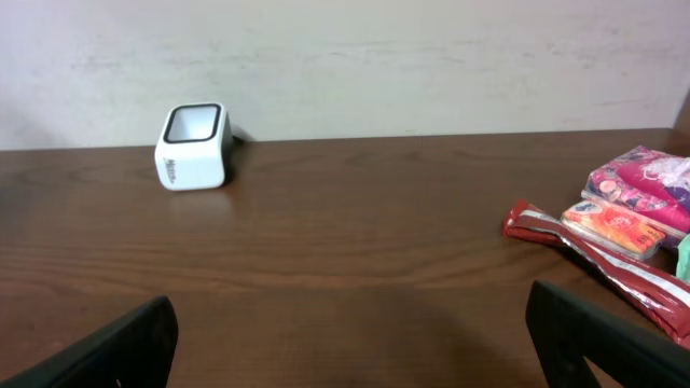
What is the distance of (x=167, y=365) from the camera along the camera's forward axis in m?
0.09

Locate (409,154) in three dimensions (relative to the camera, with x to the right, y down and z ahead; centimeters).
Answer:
(10.5, -5.9, 54.9)

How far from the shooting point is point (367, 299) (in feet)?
1.01

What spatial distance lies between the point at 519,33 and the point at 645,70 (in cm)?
21.6

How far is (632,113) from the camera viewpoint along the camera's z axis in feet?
1.89

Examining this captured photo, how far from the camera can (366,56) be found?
1.770 ft

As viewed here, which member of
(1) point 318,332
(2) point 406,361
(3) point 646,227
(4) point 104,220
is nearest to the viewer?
(2) point 406,361

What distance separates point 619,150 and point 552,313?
1.934 ft

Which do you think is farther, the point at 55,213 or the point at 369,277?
the point at 55,213

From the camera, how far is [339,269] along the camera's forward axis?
1.122 ft

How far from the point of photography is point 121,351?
0.07m

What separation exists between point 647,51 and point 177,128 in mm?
706

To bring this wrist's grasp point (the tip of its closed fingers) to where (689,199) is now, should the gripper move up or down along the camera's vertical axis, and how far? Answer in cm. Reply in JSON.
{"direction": "up", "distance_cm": 2.8}

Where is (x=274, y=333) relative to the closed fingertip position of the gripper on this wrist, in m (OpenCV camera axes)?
(-0.054, 0.079, 0.188)

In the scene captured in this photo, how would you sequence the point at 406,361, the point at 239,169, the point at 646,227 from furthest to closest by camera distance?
the point at 239,169 → the point at 646,227 → the point at 406,361

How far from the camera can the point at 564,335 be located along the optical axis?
0.08m

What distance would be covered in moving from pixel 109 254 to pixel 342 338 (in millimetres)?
273

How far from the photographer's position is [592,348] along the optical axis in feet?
0.23

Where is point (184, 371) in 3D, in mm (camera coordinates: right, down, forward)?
(-117, 133, 258)

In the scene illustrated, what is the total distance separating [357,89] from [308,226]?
0.27 meters

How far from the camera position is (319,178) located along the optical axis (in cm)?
49.8

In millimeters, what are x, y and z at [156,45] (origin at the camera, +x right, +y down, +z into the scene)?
(-286, -227, 537)

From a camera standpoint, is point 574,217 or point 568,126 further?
point 568,126

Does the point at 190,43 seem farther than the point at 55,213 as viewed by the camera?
Yes

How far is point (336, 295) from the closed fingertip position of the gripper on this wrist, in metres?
0.23

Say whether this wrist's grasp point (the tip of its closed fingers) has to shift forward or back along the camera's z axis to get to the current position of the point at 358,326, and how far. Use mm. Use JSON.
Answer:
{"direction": "forward", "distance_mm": 191}

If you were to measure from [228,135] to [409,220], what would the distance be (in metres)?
0.30
